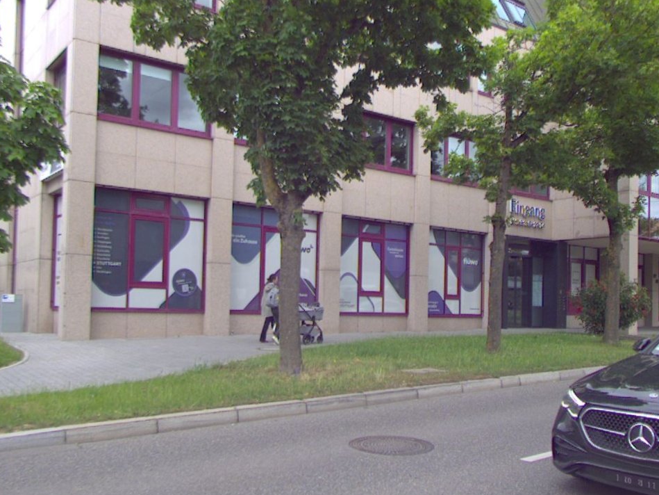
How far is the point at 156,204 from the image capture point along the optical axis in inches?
711

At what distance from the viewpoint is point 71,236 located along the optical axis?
53.4ft

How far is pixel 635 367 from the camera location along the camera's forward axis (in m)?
5.51

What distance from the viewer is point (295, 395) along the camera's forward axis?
28.2 feet

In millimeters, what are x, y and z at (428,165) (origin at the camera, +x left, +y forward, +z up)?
(-3310, 23352, 2644)

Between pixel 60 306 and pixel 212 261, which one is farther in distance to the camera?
pixel 212 261

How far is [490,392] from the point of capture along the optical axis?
10.2 meters

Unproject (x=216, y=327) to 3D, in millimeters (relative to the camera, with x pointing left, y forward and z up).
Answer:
(3023, 18309, -2039)

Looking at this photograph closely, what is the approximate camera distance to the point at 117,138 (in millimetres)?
17238

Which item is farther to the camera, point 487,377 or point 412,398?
point 487,377

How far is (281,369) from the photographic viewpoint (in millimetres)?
10818

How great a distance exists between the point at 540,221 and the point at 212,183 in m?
14.0

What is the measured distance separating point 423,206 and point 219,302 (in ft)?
26.6

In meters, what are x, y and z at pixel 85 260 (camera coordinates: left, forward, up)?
(5.80, 16.41, -0.29)

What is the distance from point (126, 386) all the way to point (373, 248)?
13726mm

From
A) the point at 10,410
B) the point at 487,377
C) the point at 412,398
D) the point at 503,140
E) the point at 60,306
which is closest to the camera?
the point at 10,410

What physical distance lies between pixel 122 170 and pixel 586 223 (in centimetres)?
1750

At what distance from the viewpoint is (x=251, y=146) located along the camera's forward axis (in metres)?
12.6

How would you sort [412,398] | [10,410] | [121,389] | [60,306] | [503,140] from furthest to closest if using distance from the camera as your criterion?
[60,306]
[503,140]
[412,398]
[121,389]
[10,410]

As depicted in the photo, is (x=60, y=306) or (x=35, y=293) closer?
(x=60, y=306)

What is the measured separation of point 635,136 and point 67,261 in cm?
1492

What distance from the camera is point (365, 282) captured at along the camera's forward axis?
22.0 metres

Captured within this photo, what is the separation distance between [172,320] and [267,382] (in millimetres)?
9478
